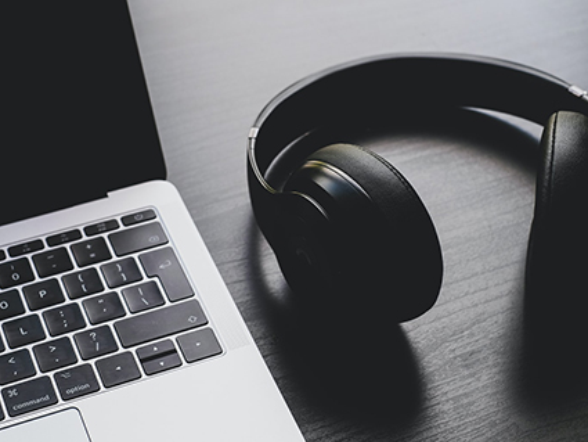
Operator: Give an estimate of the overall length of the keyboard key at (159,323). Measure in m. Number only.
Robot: 0.040
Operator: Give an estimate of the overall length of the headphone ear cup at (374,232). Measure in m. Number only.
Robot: 0.083
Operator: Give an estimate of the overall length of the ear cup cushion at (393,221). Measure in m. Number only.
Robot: 0.076
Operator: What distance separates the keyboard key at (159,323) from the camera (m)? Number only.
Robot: 0.592
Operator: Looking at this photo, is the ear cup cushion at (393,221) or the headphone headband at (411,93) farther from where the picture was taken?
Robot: headphone headband
